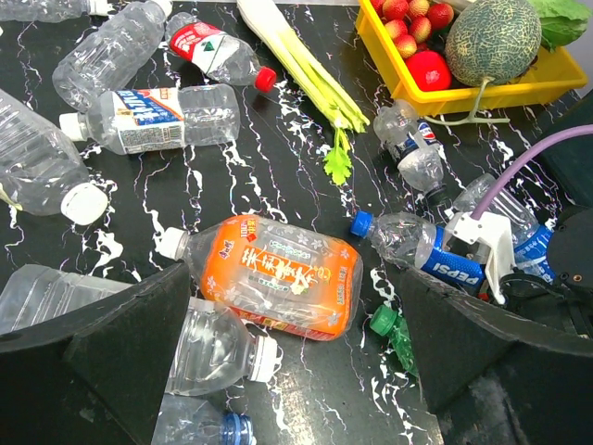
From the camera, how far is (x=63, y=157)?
14.07 inches

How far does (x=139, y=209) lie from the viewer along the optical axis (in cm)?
41.6

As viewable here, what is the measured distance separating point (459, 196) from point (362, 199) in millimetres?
142

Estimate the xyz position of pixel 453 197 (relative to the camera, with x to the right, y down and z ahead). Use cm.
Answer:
(22.8, -4.2, 52.7)

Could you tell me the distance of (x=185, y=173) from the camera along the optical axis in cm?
44.9

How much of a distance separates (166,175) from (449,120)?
17.92 inches

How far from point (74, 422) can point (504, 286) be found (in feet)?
1.047

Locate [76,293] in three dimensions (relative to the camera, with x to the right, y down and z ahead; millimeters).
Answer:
(-180, 55, 292)

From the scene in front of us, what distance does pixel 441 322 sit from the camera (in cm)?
10.5

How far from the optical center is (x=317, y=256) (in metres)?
0.359

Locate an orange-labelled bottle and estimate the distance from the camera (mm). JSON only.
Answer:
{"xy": [273, 273], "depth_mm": 339}

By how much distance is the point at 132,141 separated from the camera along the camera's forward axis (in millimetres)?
406

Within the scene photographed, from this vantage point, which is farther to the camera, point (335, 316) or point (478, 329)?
point (335, 316)

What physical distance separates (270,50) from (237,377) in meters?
0.488

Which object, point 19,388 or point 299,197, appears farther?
point 299,197

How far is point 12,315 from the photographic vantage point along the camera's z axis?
0.277 m

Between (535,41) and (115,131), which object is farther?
(535,41)

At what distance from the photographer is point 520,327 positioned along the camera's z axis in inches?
3.24
